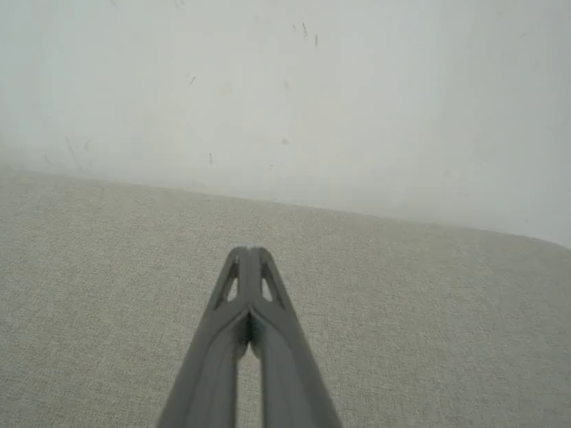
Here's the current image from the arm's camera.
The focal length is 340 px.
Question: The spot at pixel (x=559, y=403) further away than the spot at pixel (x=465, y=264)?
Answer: No

